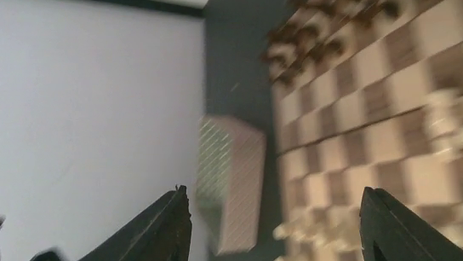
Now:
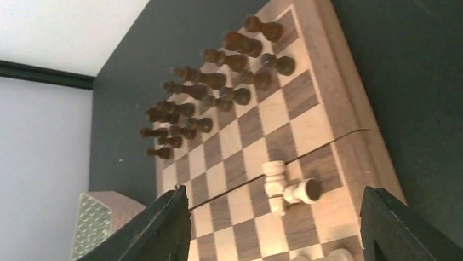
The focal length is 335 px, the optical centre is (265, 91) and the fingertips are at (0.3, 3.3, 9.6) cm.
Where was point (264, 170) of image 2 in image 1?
[426, 102]
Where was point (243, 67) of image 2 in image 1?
out of view
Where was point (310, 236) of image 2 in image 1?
out of view
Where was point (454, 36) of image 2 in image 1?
out of view
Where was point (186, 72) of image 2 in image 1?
out of view
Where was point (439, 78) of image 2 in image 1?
out of view
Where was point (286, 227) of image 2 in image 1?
[460, 173]
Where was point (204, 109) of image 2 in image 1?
[337, 28]
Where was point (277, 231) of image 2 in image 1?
[442, 177]
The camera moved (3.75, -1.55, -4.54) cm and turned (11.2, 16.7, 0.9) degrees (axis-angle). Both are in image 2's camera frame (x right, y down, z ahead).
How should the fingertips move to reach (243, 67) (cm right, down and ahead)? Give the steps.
In image 1: out of view, so can't triangulate
Depth by eye ≈ 31.2 cm
Right of the camera = (x − centre x) × depth / focal length = (243 − 265) × 31.2 / 335 = -2.0 cm
Down from the camera = (y − centre y) × depth / focal length = (67 − 91) × 31.2 / 335 = -2.2 cm
Offset = (right, down, depth) − fingertips = (-2.0, -2.2, 31.2) − (0.3, 3.3, 9.6) = (-2.3, -5.5, 21.6) cm
Would the fingertips close on that exact spot? no
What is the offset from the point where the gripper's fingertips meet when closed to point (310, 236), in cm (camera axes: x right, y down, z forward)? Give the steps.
In image 1: out of view, so can't triangulate
Depth by eye ≈ 22.4 cm
Right of the camera = (x − centre x) × depth / focal length = (310 − 265) × 22.4 / 335 = 3.0 cm
Down from the camera = (y − centre y) × depth / focal length = (236 − 91) × 22.4 / 335 = 9.7 cm
Offset = (right, down, depth) − fingertips = (3.0, 9.7, 22.4) − (0.3, 3.3, 9.6) = (2.7, 6.4, 12.8) cm
Would the fingertips close on that exact spot? no
